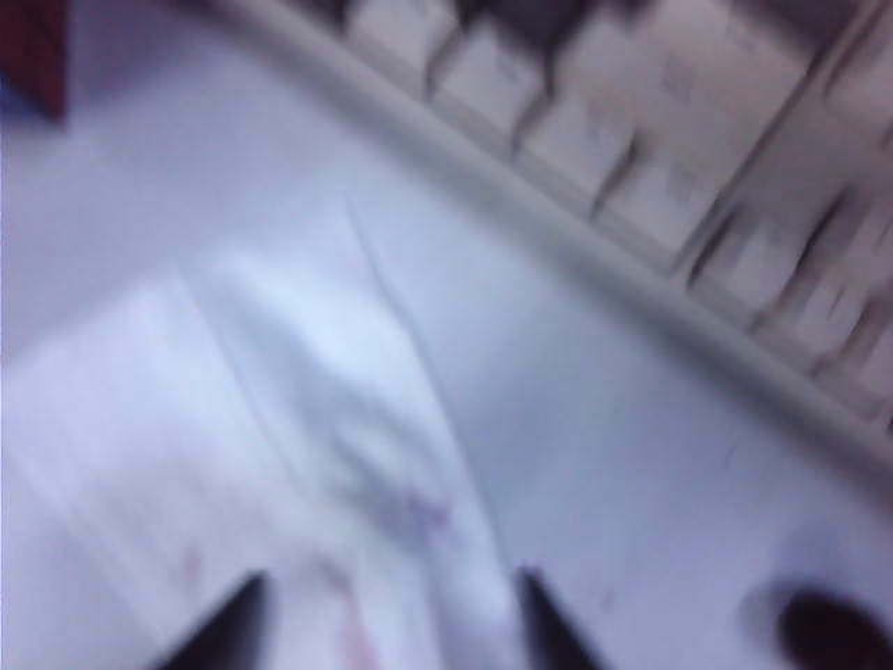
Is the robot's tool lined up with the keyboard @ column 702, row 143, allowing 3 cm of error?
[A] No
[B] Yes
[A] No
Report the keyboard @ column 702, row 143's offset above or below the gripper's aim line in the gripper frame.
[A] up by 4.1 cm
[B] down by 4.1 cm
[A] up by 4.1 cm
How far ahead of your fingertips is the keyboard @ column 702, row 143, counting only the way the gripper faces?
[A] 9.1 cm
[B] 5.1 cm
[A] 9.1 cm
